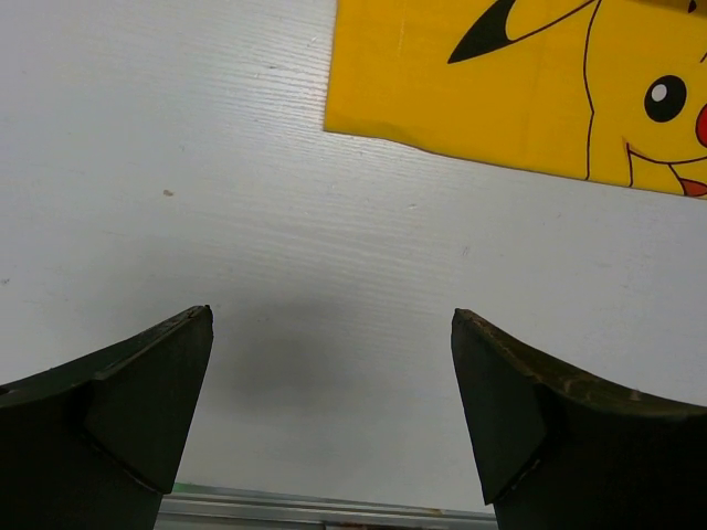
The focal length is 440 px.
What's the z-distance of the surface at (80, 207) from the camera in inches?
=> about 10.7 inches
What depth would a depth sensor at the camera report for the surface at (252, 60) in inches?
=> about 10.4 inches
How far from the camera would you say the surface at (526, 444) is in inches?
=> about 3.4 inches
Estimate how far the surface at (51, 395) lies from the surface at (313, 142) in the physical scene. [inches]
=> about 9.0 inches
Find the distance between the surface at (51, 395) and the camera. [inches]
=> about 2.8 inches
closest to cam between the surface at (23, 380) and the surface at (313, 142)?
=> the surface at (23, 380)
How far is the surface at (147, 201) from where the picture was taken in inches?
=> about 10.8 inches
